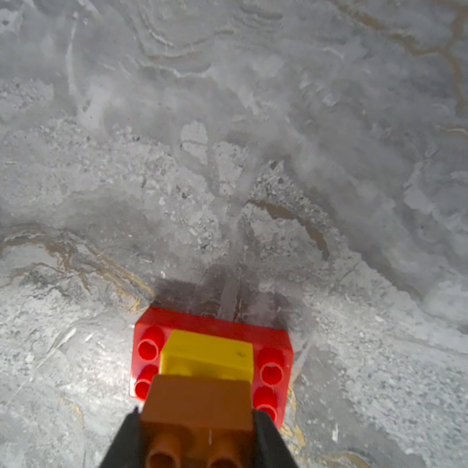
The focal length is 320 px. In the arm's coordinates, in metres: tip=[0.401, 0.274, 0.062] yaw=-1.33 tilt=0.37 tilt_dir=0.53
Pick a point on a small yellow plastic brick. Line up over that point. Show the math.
Small yellow plastic brick: at (204, 354)
Where the gripper would land: (202, 432)
Offset right in the image ≈ -0.001 m
Offset up in the image ≈ 0.017 m
Image right, in the arm's axes = (cos(yaw), sin(yaw)) = (cos(-1.33), sin(-1.33)) = (0.238, -0.971)
Image up, in the arm's axes = (-sin(yaw), cos(yaw)) = (0.971, 0.238)
Move = offset right * image right + offset up * image up = -0.001 * (0.238, -0.971) + 0.017 * (0.971, 0.238) = (0.016, 0.005) m
Goal = tip + move = (0.401, 0.274) + (0.016, 0.005) = (0.417, 0.279) m
Distance to move = sqrt(0.016^2 + 0.005^2) = 0.017 m
Lined up before moving (within 0.02 m)? 0.017 < 0.02, so yes
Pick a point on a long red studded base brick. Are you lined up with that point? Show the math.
Long red studded base brick: at (212, 323)
Where the gripper would land: (202, 432)
Offset right in the image ≈ 0.000 m
Offset up in the image ≈ 0.016 m
Image right, in the arm's axes = (cos(yaw), sin(yaw)) = (cos(-1.33), sin(-1.33)) = (0.238, -0.971)
Image up, in the arm's axes = (-sin(yaw), cos(yaw)) = (0.971, 0.238)
Move = offset right * image right + offset up * image up = 0.000 * (0.238, -0.971) + 0.016 * (0.971, 0.238) = (0.016, 0.004) m
Goal = tip + move = (0.401, 0.274) + (0.016, 0.004) = (0.417, 0.278) m
Distance to move = sqrt(0.016^2 + 0.004^2) = 0.016 m
Lined up (within 0.02 m)? 0.016 < 0.02, so yes
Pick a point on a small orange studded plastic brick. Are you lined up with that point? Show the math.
Small orange studded plastic brick: at (196, 400)
Where the gripper would land: (202, 432)
Offset right in the image ≈ -0.001 m
Offset up in the image ≈ 0.012 m
Image right, in the arm's axes = (cos(yaw), sin(yaw)) = (cos(-1.33), sin(-1.33)) = (0.238, -0.971)
Image up, in the arm's axes = (-sin(yaw), cos(yaw)) = (0.971, 0.238)
Move = offset right * image right + offset up * image up = -0.001 * (0.238, -0.971) + 0.012 * (0.971, 0.238) = (0.011, 0.004) m
Goal = tip + move = (0.401, 0.274) + (0.011, 0.004) = (0.412, 0.278) m
Distance to move = sqrt(0.011^2 + 0.004^2) = 0.012 m
Lined up (within 0.02 m)? 0.012 < 0.02, so yes
